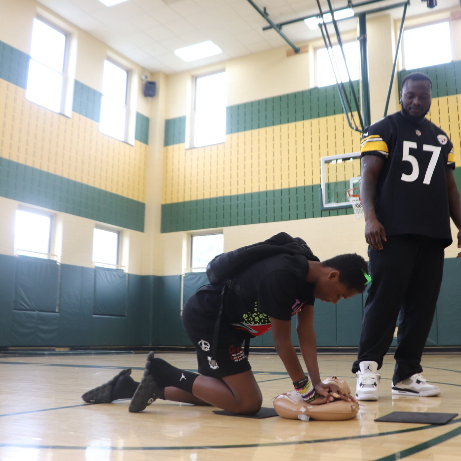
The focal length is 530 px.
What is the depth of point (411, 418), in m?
1.979
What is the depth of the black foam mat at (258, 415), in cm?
227.1
